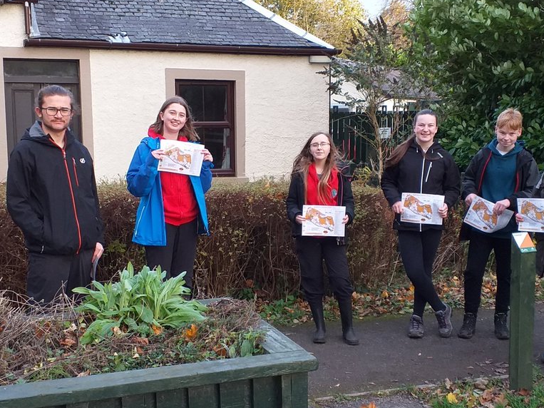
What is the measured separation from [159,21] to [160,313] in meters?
9.62

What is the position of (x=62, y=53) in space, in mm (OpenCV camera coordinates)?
(-3425, -2468, 10800)

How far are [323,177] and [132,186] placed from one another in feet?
5.40

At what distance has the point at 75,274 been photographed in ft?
13.9

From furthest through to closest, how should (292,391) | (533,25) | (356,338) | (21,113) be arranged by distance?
(21,113)
(533,25)
(356,338)
(292,391)

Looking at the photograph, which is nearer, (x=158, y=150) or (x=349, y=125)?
(x=158, y=150)

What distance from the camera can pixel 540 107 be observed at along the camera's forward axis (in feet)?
31.1

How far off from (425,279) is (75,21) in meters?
7.92

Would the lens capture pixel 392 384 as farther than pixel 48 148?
Yes

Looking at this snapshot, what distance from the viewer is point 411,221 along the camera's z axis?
5739mm

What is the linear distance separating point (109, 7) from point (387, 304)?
760 cm

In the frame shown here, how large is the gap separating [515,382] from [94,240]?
9.94ft

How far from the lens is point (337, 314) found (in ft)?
22.0

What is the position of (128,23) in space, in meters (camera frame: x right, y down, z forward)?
(-2.48, -3.12, 11.51)

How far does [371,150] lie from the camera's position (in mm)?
13494

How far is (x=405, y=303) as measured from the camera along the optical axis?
7137mm

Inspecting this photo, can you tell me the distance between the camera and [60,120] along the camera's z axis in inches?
159

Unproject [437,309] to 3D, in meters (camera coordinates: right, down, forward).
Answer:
(1.45, 0.93, 6.03)

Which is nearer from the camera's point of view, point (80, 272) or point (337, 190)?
point (80, 272)

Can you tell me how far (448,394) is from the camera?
4.75 m

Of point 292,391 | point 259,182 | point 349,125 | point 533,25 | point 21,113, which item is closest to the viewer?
point 292,391

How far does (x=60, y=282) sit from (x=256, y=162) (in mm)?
8481

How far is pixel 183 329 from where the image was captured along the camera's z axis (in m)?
3.03
